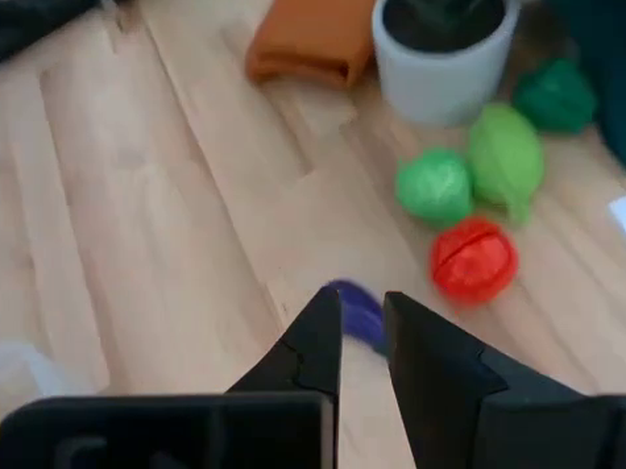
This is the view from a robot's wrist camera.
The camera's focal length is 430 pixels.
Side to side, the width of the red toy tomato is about 2.0 in.
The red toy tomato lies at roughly 9.9 in from the camera.
